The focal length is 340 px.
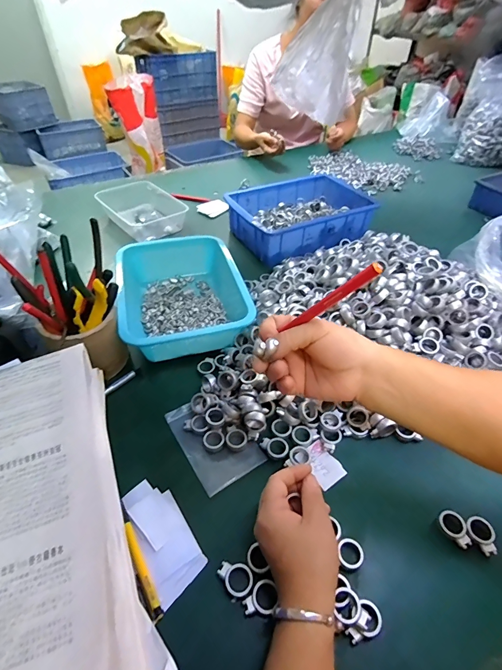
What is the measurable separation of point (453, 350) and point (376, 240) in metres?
0.241

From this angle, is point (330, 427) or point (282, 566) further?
point (330, 427)

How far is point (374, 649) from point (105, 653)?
0.224m

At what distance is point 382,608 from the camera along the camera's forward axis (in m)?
0.313

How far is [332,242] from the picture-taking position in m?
0.752

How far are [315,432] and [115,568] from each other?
0.870 feet

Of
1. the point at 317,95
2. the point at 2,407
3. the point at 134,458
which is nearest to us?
the point at 2,407

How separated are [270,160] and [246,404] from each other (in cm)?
97.3

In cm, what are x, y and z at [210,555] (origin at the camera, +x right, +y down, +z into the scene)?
(-4.0, 21.9, 34.2)

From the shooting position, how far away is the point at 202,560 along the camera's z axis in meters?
0.340

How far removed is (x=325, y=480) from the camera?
15.63 inches

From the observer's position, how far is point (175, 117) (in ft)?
8.059

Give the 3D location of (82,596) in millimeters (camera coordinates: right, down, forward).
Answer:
(-113, 175, 230)

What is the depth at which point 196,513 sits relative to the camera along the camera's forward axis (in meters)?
0.371

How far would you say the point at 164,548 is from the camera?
345mm

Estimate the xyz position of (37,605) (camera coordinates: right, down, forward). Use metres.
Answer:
(-0.142, 0.179, 0.229)

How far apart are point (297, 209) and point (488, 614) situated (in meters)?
0.756

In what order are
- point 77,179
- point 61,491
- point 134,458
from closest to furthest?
point 61,491
point 134,458
point 77,179

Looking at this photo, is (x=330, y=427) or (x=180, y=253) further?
(x=180, y=253)

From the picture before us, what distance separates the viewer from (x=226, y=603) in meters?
0.314

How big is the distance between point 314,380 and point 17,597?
269 mm

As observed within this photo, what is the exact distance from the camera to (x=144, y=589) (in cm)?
31.6
